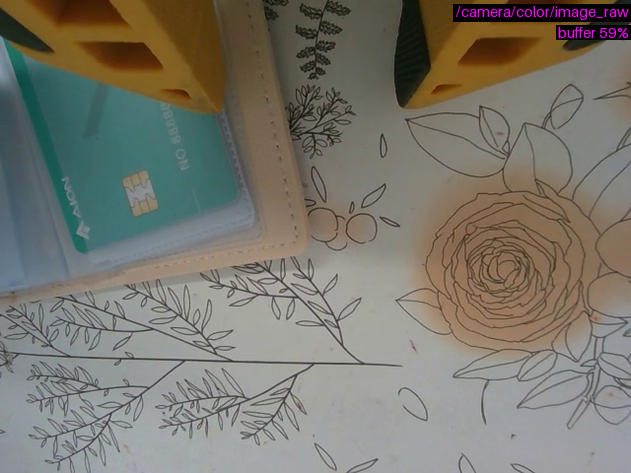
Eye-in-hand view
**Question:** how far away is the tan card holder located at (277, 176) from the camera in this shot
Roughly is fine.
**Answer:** 103 millimeters

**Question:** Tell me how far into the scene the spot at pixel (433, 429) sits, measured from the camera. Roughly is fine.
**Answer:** 105 millimeters

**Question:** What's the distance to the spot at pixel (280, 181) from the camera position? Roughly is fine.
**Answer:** 103 millimeters

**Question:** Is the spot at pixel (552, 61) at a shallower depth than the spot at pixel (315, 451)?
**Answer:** Yes

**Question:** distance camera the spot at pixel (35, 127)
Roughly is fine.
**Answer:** 116 millimeters

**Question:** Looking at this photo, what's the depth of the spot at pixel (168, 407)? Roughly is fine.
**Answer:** 121 millimeters

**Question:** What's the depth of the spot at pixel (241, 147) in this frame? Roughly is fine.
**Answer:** 103 millimeters

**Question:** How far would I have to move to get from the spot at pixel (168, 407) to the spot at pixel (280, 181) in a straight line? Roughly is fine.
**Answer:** 80 millimeters

